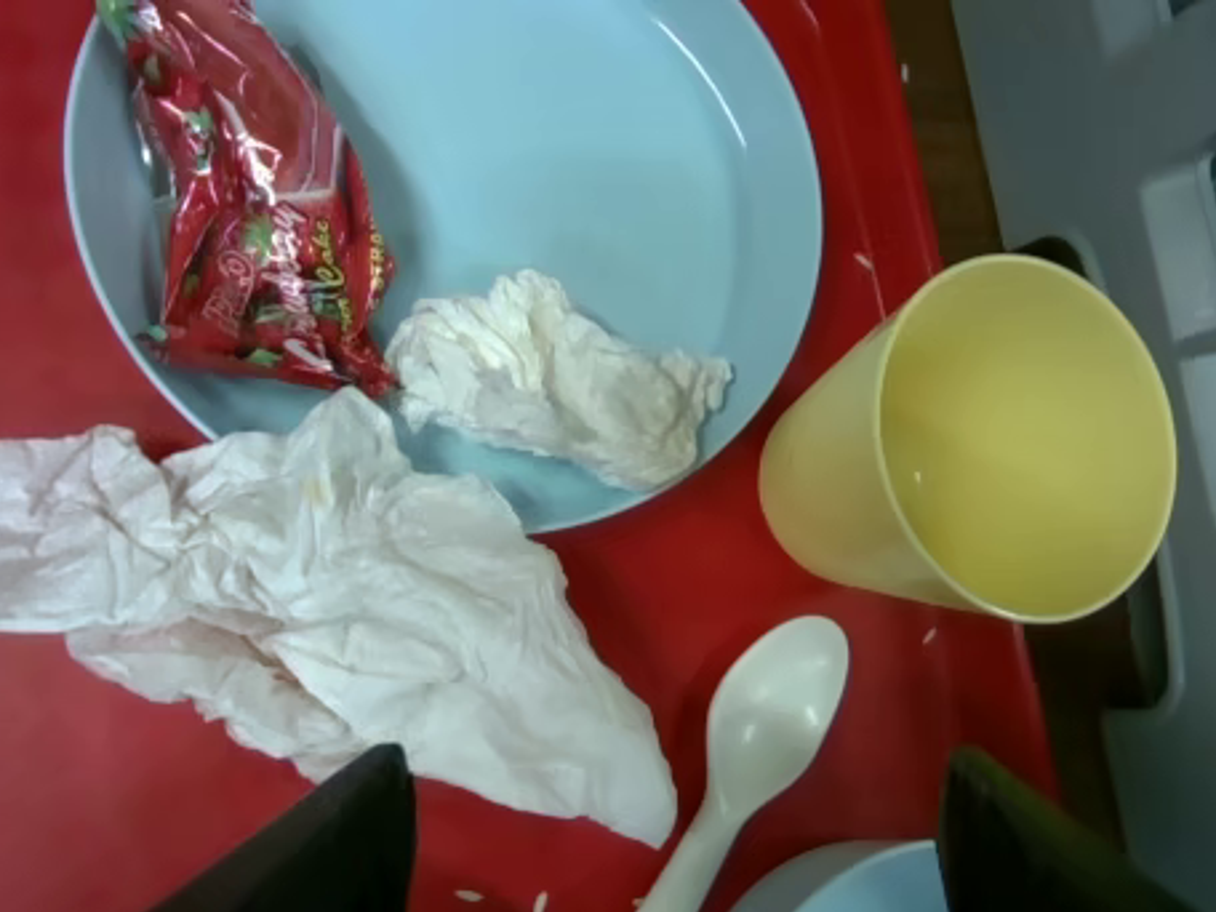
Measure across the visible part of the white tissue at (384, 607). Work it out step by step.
True span: about 14.8 cm
Edge pixels: (15, 440), (651, 728)
Span in the image = sqrt((651 - 15)^2 + (728 - 440)^2) = 698 px
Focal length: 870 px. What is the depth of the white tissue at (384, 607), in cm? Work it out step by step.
Depth = focal length * true span / span in the image = 870 * 14.8 / 698 = 18.4 cm
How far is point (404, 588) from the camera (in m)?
0.171
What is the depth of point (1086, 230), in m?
0.256
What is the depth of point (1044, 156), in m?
0.267
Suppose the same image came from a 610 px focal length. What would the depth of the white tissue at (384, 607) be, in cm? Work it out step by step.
Depth = focal length * true span / span in the image = 610 * 14.8 / 698 = 12.9 cm
